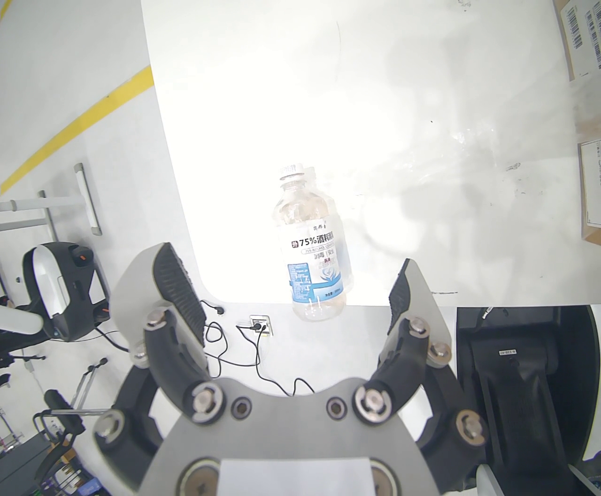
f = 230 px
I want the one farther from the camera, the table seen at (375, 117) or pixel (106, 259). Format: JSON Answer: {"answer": "pixel (106, 259)"}
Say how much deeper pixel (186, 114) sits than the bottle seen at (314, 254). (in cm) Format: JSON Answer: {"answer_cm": 8.0}
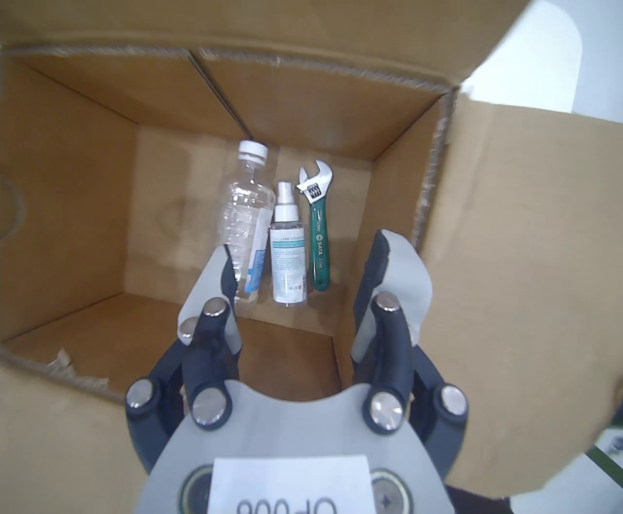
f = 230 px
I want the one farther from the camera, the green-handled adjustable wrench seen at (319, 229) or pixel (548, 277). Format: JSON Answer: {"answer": "green-handled adjustable wrench seen at (319, 229)"}
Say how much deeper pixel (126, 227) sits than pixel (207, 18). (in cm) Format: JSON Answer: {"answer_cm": 18.9}
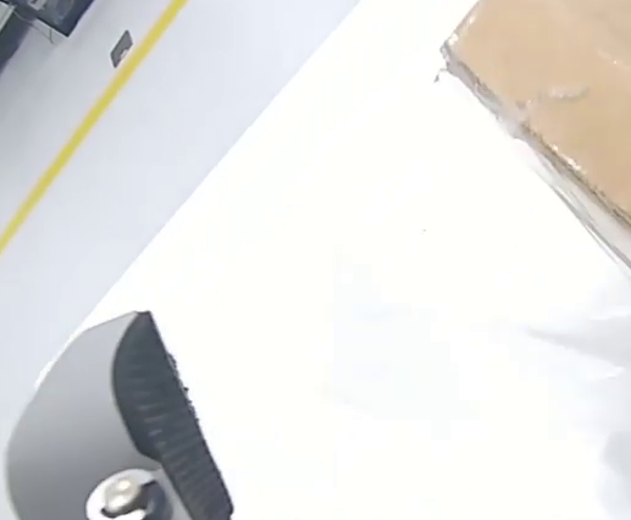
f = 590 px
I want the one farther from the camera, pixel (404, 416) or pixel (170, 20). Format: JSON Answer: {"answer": "pixel (170, 20)"}
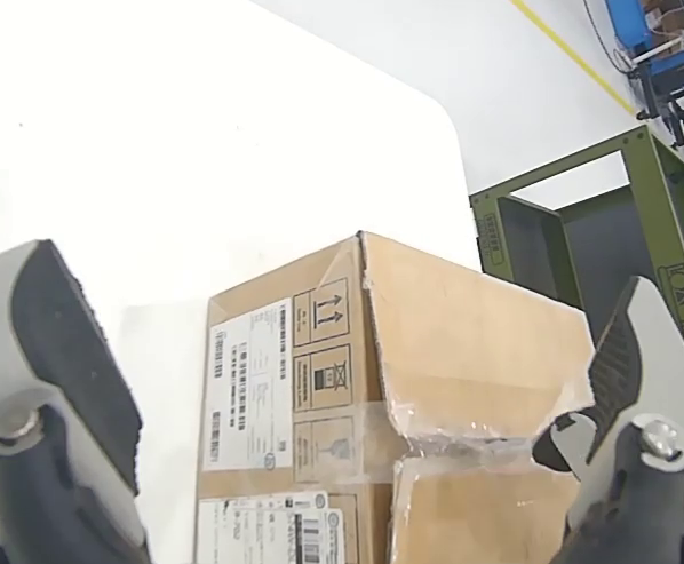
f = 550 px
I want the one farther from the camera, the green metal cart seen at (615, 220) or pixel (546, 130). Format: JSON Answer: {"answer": "pixel (546, 130)"}
